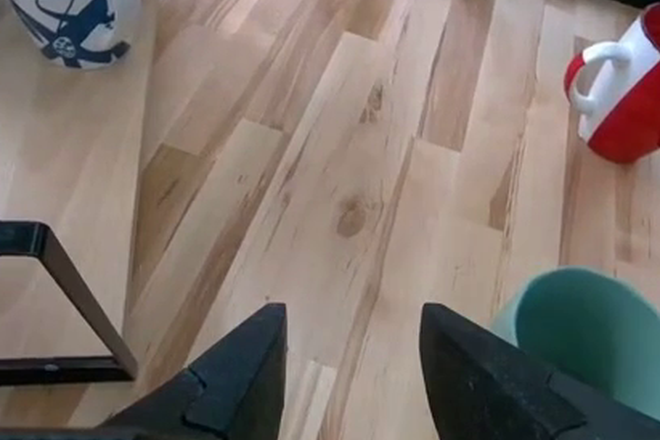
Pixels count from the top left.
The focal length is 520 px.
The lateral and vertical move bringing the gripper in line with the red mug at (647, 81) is 0.236 meters to the right and 0.034 meters up.
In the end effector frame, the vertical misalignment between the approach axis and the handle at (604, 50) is 0.055 meters up.
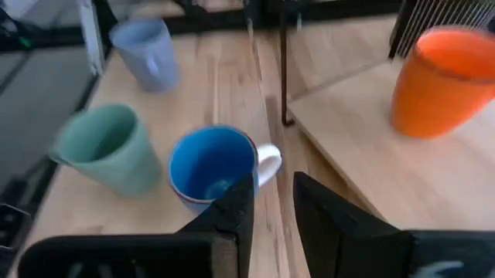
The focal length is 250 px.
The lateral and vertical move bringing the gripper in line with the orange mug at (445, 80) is 0.171 meters to the right and 0.026 meters up.
